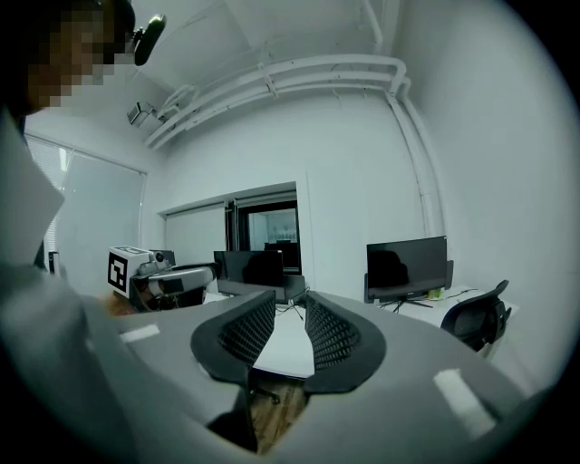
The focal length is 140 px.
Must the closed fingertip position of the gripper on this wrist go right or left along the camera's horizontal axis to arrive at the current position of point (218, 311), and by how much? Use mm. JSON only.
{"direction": "left", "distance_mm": 35}

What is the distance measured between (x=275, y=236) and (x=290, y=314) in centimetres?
76.2

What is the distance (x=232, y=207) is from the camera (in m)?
1.49

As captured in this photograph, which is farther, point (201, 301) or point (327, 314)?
point (201, 301)

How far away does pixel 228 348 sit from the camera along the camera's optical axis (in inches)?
2.10

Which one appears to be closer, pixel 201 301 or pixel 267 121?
pixel 201 301

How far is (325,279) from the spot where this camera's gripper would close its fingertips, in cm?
106.2

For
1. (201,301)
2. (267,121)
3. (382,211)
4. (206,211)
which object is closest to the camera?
(201,301)

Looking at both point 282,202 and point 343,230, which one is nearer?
point 343,230

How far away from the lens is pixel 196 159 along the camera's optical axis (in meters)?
1.51

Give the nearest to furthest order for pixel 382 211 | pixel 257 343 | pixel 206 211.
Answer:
pixel 257 343
pixel 382 211
pixel 206 211

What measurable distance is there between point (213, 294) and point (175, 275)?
132.4cm

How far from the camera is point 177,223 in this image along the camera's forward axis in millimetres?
1683

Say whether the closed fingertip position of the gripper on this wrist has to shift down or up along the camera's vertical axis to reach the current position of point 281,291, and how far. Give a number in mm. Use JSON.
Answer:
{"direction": "down", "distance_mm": 374}

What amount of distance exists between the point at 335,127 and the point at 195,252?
7.104ft

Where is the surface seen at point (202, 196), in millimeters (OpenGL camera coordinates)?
(-1019, 383, -1410)

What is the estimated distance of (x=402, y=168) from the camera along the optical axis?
95.8 cm

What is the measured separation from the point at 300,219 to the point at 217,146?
4.630 ft

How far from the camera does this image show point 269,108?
1.30 m

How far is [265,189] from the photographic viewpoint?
1294 mm

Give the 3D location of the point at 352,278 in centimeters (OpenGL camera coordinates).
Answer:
(50.6, -40.1, -101.4)

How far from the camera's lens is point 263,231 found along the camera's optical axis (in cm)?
144.8

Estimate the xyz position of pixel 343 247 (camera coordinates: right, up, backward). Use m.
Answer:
(0.422, -0.150, -1.050)

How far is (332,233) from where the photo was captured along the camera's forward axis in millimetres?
1076

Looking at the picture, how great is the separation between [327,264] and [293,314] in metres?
0.47

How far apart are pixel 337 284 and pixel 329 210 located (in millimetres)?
605

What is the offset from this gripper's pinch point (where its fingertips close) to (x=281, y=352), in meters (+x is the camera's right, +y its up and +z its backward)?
(-0.034, -0.512, -0.391)
